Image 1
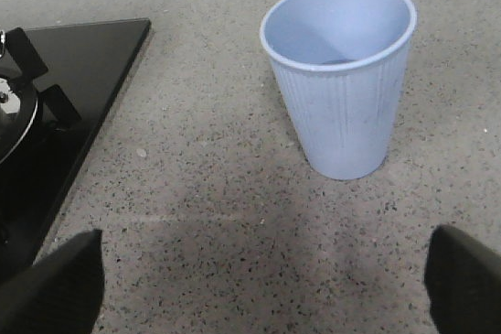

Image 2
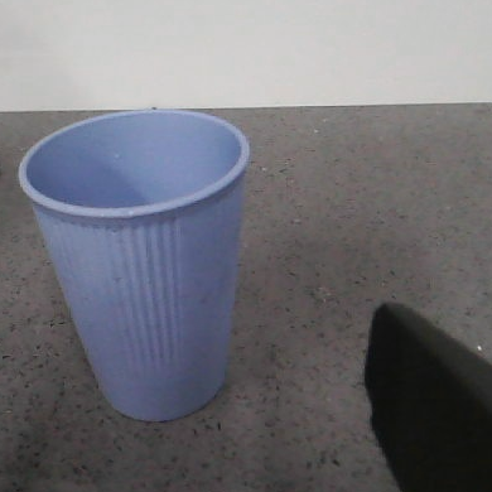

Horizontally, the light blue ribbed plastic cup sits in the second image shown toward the left.
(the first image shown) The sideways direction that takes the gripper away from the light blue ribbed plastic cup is left.
